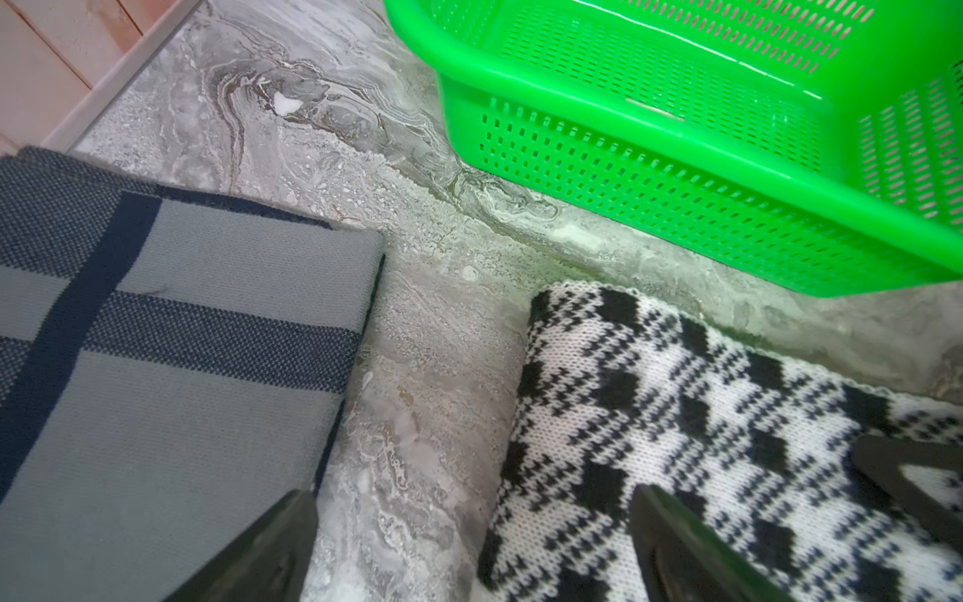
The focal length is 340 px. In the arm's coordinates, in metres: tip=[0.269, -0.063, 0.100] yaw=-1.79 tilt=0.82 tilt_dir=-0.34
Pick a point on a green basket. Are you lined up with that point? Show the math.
Green basket: at (757, 128)
Spot straight below the gripper: (452, 469)
Offset right in the image ≈ 0.246 m
Offset up in the image ≈ 0.237 m
Image right, in the arm's axes = (cos(yaw), sin(yaw)) = (cos(-1.79), sin(-1.79)) = (-0.217, -0.976)
Image up, in the arm's axes = (-sin(yaw), cos(yaw)) = (0.976, -0.217)
Move = offset right × image right + offset up × image up = 0.246 × (-0.217, -0.976) + 0.237 × (0.976, -0.217) = (0.178, -0.292) m
Target = tip + move = (0.269, -0.063) + (0.178, -0.292) = (0.447, -0.355) m
Length of the move = √(0.178² + (-0.292)²) = 0.342 m
Lined up (within 0.02 m)? 0.342 ≥ 0.02, so no
